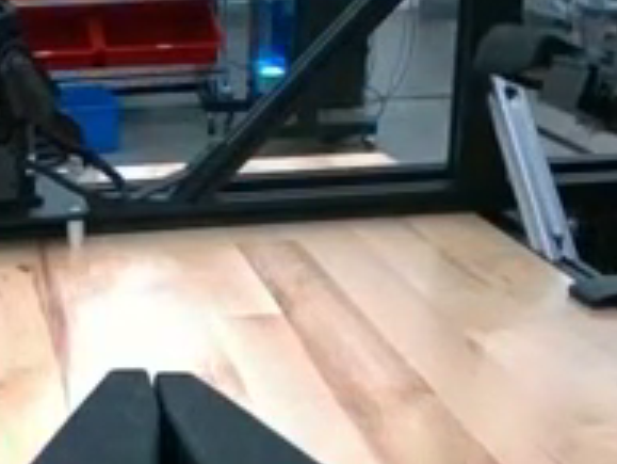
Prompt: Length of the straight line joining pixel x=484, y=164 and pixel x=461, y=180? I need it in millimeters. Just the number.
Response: 20

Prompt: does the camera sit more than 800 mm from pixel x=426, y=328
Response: No

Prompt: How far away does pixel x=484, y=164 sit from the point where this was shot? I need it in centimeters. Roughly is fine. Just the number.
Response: 82

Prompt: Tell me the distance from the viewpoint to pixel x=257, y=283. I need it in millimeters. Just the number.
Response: 676

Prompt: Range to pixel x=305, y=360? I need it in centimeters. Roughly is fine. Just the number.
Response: 58

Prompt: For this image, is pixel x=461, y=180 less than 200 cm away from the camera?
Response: Yes

